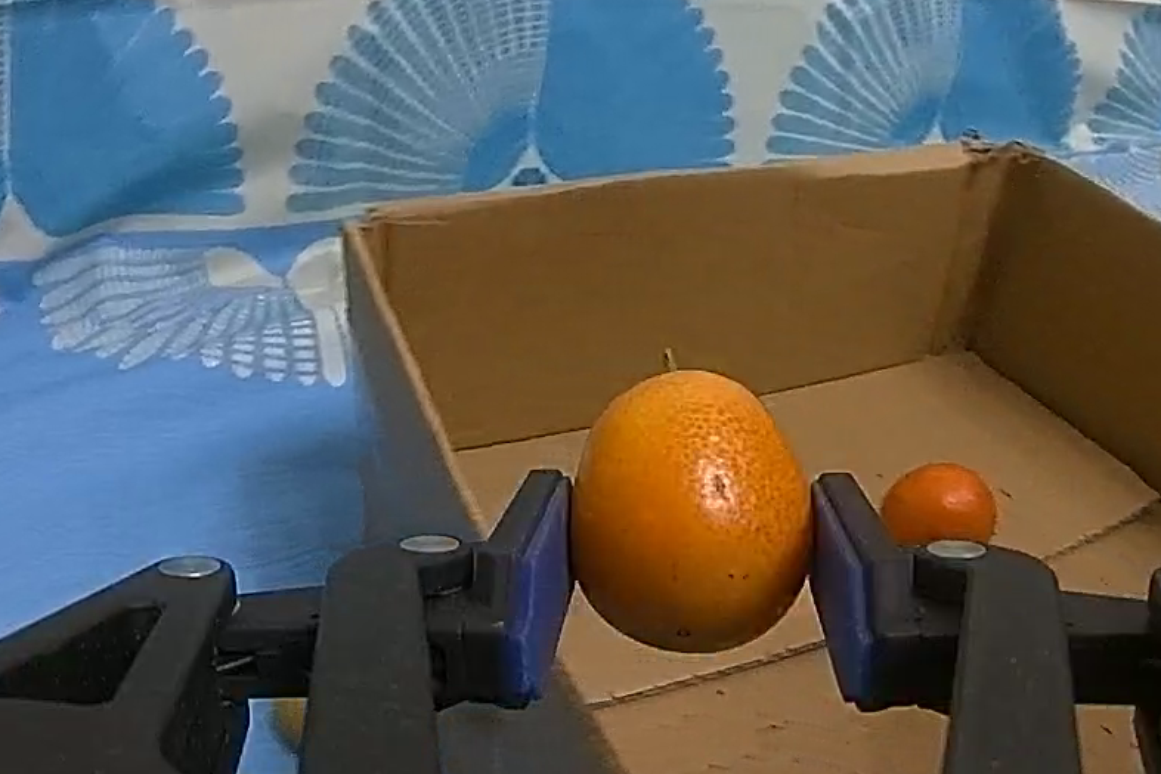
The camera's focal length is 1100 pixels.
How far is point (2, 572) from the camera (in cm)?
34.0
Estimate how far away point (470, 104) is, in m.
0.61
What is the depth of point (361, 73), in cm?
57.4
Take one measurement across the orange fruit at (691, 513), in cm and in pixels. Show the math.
Real size ~ 3.9 cm
Endpoints: (684, 652), (700, 371)
Size in the image = sqrt((700 - 684)**2 + (652 - 371)**2) = 281 px
